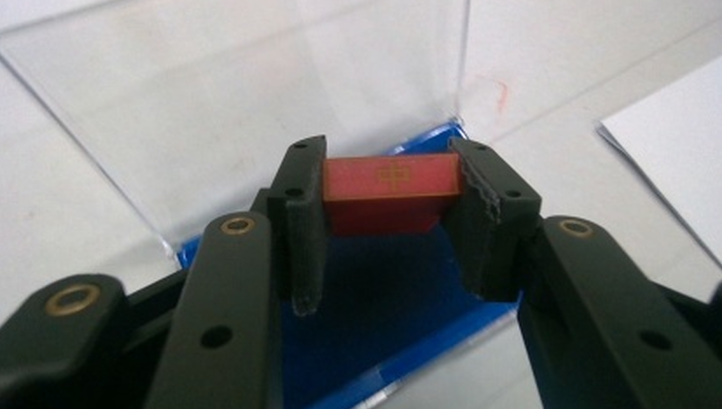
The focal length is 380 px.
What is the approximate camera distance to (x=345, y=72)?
0.201 metres

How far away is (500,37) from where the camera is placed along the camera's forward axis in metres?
0.216

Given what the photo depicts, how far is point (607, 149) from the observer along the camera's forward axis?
0.632 feet

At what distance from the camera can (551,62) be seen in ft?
0.696

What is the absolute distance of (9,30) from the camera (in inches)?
7.70

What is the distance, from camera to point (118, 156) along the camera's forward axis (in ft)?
0.575

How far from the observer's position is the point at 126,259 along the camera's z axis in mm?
159

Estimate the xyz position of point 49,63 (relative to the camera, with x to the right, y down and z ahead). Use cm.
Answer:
(-15.8, -7.2, 19.1)

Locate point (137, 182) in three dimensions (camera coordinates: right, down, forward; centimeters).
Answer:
(-10.2, -1.0, 17.1)

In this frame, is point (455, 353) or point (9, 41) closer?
point (455, 353)

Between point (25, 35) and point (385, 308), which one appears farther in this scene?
point (25, 35)

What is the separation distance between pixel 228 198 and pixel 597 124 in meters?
0.190

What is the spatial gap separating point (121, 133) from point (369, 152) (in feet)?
0.390

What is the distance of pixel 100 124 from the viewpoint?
18.1cm

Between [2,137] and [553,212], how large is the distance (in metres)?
0.259

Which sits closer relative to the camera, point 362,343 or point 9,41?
point 362,343

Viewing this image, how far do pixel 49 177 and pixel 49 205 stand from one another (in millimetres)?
14
